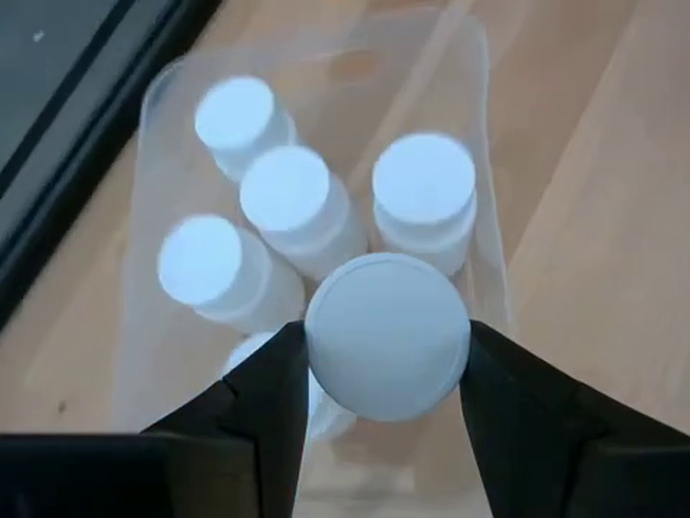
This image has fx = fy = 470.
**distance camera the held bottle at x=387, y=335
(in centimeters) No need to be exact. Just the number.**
10

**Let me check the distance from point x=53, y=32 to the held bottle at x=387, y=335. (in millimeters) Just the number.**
2032

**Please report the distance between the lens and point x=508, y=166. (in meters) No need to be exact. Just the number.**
0.24

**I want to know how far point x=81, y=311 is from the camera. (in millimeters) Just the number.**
262

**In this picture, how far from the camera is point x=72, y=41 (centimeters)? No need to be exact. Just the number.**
159

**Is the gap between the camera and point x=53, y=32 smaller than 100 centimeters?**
no

